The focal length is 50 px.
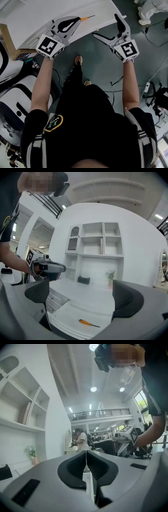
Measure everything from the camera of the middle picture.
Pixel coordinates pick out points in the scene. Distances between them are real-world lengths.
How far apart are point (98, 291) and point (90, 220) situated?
153.1 centimetres

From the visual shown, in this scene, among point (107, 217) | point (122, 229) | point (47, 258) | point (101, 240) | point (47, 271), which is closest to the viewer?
point (47, 271)

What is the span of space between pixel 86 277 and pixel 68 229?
1.369m

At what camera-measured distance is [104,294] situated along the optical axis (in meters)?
0.497

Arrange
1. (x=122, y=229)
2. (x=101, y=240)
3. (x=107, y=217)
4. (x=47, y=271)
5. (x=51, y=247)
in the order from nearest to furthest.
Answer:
(x=47, y=271) < (x=101, y=240) < (x=122, y=229) < (x=107, y=217) < (x=51, y=247)

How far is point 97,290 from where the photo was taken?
0.598 m

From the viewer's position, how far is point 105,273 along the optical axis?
851 millimetres

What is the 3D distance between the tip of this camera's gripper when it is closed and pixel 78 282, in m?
0.832

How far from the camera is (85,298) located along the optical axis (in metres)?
0.397

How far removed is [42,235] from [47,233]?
0.579 meters

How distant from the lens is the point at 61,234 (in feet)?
4.531

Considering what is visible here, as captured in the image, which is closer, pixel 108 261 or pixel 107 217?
pixel 108 261

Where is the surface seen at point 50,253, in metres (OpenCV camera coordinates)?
(-1.044, -0.102, 1.384)

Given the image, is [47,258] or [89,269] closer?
[47,258]

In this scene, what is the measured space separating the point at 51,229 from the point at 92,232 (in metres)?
1.792

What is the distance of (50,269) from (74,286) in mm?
630

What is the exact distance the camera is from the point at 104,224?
83.0 centimetres

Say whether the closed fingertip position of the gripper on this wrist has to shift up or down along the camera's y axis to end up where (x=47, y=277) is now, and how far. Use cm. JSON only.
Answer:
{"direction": "down", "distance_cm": 4.3}

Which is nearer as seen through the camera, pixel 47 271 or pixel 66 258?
pixel 47 271

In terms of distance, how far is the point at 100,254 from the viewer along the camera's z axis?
719mm

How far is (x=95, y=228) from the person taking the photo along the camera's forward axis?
0.998 m

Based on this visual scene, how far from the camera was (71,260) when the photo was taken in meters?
1.090

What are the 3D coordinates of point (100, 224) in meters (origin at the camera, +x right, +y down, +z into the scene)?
(0.335, -0.621, 0.874)

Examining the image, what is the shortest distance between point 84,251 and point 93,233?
18.29 inches

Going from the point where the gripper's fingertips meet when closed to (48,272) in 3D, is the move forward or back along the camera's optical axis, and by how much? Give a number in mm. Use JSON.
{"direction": "forward", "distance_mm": 44}

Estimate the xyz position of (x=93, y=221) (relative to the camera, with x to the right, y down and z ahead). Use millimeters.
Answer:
(246, -865, 1107)

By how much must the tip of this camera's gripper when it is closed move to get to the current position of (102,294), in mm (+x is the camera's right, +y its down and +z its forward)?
(244, 406, 391)
